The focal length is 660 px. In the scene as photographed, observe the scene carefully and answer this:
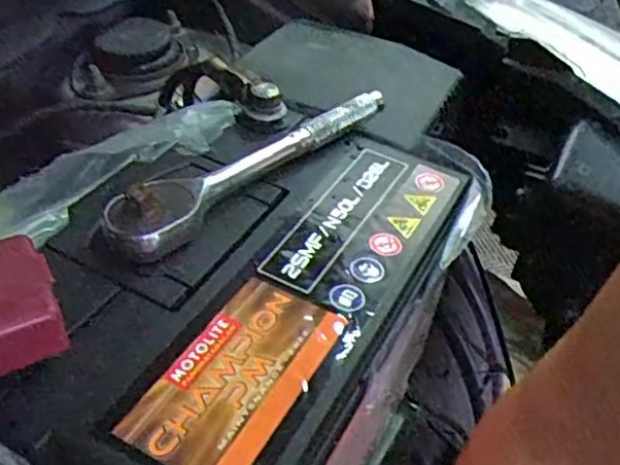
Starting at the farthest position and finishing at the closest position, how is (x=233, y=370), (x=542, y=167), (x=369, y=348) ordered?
(x=542, y=167)
(x=369, y=348)
(x=233, y=370)

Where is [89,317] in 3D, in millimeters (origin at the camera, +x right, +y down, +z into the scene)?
(-94, 36, 283)

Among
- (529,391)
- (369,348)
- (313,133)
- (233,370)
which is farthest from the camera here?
(313,133)

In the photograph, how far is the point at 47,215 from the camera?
0.335 meters

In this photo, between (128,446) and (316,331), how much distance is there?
0.089 metres

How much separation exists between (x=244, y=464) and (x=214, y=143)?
19.0cm

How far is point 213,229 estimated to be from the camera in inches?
12.85

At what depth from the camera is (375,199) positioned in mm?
359

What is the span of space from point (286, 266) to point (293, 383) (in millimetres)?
65

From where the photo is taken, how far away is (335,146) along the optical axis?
0.388 metres

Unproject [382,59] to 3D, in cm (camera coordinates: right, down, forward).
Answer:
(5.6, -13.3, 50.9)

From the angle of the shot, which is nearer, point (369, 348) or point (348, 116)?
point (369, 348)

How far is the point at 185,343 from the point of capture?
0.914ft

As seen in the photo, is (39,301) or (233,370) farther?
(233,370)

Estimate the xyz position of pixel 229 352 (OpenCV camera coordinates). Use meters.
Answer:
(-0.033, 0.049, 0.274)

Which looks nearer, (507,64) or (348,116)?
(348,116)

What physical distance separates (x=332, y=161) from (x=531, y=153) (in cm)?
18.6

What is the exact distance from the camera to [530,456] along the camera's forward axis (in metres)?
0.319

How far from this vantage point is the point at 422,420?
1.707 feet

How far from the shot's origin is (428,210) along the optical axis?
0.355 meters

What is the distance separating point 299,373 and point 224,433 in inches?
1.57

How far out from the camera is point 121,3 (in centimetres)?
54.4

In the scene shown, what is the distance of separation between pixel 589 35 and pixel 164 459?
479 mm
